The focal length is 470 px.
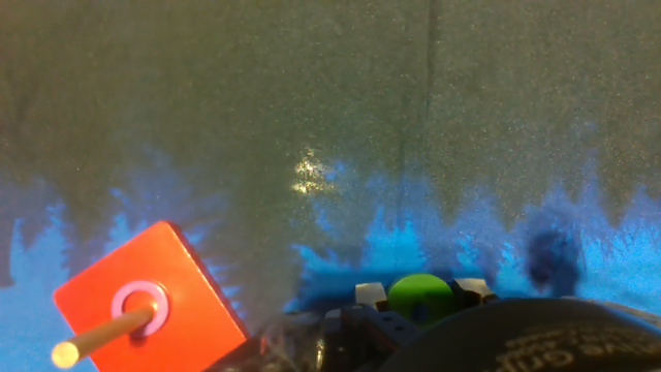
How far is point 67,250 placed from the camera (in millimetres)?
217

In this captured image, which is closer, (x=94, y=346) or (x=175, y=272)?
(x=94, y=346)

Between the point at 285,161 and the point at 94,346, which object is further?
the point at 285,161

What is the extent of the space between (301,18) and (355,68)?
0.121 ft

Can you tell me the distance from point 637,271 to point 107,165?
26.0cm

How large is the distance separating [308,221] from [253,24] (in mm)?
100

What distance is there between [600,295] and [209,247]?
18.9cm

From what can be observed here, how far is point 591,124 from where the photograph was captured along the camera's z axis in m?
0.23

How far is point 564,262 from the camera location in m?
0.23

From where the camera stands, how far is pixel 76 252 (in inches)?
8.53

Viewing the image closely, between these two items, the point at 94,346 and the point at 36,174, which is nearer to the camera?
the point at 94,346

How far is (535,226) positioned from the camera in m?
0.23

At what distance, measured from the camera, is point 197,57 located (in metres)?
0.23

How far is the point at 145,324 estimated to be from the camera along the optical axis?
203mm

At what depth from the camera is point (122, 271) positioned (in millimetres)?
206

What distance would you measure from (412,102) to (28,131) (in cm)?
18.3

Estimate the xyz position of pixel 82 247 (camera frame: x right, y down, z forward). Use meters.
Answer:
(-0.118, 0.027, 0.217)

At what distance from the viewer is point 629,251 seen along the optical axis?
230 mm

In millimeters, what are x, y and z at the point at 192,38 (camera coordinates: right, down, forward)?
(-70, -73, 228)

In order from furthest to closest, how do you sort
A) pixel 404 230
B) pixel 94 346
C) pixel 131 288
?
pixel 404 230
pixel 131 288
pixel 94 346

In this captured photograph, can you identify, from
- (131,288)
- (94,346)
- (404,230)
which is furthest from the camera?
(404,230)

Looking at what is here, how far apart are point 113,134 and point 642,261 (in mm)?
263

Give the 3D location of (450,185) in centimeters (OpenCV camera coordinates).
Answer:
(5.5, -0.2, 22.7)
